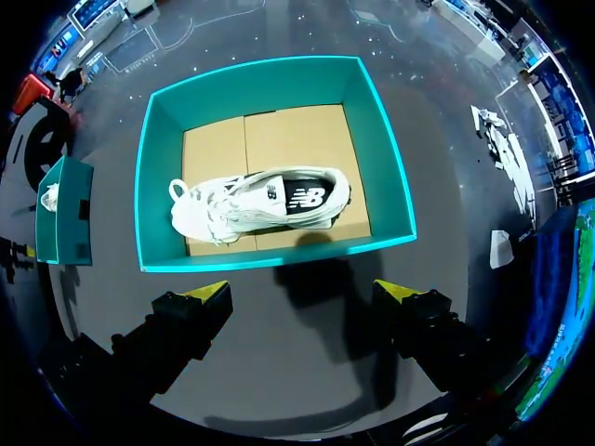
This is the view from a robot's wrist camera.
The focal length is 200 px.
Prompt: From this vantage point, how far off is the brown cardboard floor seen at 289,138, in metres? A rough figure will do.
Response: 0.36 metres

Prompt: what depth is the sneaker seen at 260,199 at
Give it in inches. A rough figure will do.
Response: 10 inches

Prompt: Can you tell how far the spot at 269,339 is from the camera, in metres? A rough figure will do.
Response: 0.32 metres

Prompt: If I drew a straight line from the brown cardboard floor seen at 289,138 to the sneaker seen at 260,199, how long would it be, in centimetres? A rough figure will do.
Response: 17 centimetres

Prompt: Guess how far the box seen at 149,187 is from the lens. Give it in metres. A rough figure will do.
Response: 0.24 metres

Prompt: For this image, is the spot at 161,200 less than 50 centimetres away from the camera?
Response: yep

